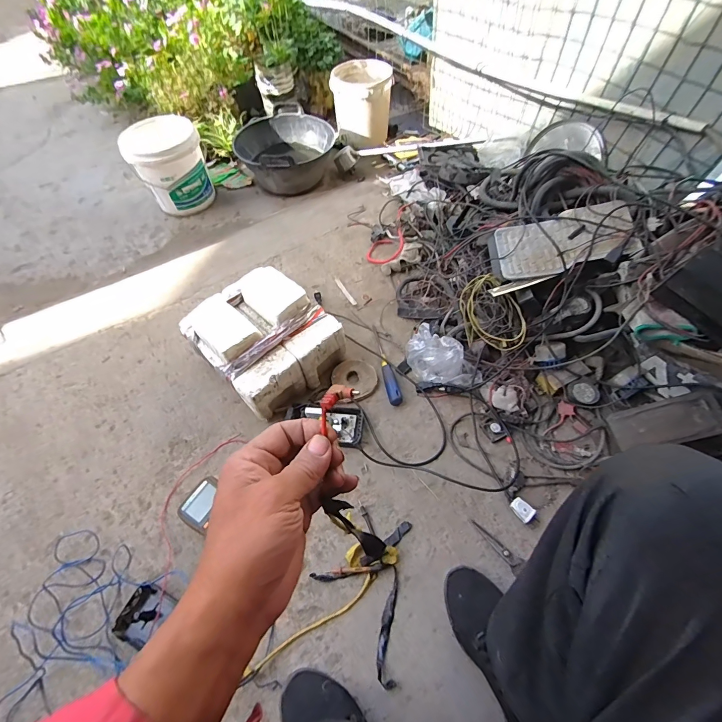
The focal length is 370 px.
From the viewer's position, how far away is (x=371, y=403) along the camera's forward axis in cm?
83.2

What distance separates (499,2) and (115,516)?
1532mm

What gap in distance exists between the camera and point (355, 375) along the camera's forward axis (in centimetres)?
87.4

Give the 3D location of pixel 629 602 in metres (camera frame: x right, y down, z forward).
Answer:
(0.206, 0.185, 0.283)

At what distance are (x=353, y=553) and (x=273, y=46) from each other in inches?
68.38

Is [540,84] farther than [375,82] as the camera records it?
No

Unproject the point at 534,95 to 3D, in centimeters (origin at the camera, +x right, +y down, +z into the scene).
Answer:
(47.7, -73.2, 101.5)

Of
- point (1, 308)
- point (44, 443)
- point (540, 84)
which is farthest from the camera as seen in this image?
point (1, 308)

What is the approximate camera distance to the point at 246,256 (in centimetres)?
113.9

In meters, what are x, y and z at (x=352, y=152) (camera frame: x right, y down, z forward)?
(-0.031, -0.774, 1.367)

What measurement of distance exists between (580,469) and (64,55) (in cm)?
239.3

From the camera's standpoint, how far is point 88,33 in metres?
1.404

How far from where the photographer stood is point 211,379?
35.03 inches

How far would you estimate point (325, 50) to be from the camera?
4.699ft

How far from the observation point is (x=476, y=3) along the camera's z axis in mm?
1027

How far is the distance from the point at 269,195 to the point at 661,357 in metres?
1.284

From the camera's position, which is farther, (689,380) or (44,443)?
(44,443)

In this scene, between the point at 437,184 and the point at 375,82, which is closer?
the point at 437,184

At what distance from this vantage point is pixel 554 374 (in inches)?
31.24

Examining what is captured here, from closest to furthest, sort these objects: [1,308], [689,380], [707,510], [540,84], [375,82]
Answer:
[707,510] < [689,380] < [540,84] < [1,308] < [375,82]

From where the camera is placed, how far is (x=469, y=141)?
51.32 inches

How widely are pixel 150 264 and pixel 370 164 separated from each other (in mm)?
885

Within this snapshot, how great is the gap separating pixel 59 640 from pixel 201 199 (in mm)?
1253
